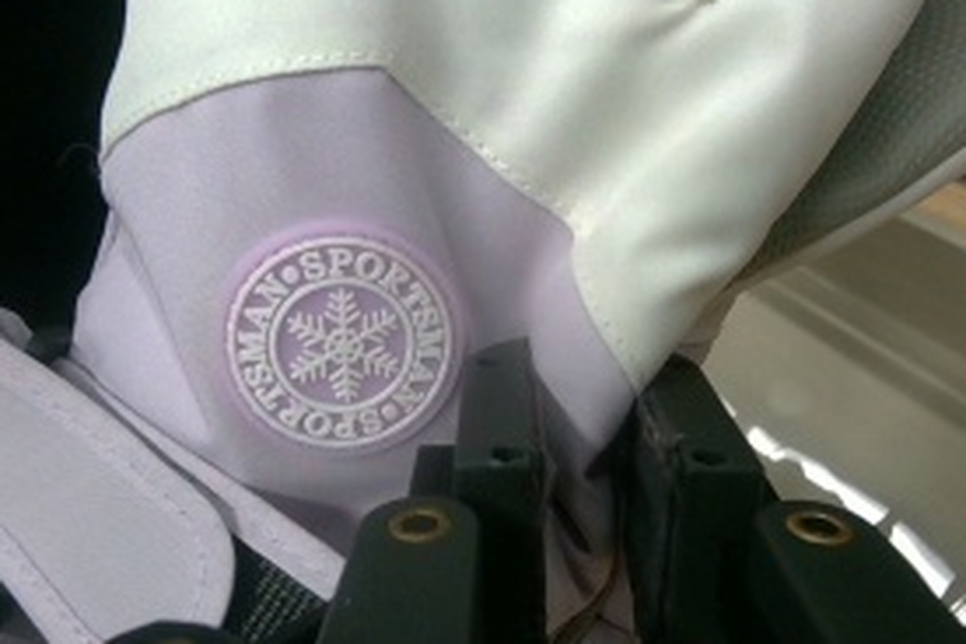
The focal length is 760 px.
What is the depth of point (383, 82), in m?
0.082
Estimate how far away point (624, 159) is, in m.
0.085
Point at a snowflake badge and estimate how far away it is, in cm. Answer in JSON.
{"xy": [344, 344], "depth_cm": 8.8}
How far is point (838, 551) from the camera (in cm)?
6.5
